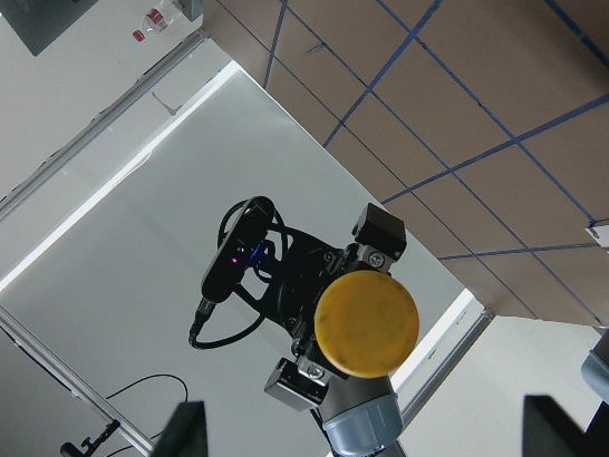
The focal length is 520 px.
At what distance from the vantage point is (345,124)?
4.108ft

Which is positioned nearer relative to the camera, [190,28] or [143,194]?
[190,28]

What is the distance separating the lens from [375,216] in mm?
385

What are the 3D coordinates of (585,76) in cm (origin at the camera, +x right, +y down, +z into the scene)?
(34.1, -18.5, 61.6)

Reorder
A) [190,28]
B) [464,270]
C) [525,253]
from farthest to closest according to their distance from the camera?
[190,28], [464,270], [525,253]

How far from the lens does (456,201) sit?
1.126m

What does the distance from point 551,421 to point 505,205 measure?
0.927 m

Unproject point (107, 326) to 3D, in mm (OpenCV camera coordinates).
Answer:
(-963, 478, 2575)

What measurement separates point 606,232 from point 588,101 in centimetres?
25.3

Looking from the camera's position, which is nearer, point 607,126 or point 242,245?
point 242,245

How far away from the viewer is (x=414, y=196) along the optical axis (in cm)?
128.0

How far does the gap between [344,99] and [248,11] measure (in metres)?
0.292

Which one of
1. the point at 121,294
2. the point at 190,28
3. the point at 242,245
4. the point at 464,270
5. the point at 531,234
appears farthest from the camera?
the point at 121,294

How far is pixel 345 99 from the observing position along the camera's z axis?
3.783ft

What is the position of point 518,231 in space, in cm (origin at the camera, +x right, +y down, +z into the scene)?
(43.0, 0.6, 102.8)

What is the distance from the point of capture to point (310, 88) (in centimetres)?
124.2

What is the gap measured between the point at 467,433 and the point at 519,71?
92.27 inches

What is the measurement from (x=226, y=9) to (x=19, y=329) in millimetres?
961

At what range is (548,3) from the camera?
22.69 inches

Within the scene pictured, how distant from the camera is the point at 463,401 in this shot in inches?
102.50

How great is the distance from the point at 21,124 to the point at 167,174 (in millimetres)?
756

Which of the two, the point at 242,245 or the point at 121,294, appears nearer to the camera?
the point at 242,245

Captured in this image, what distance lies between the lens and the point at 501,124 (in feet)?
2.646
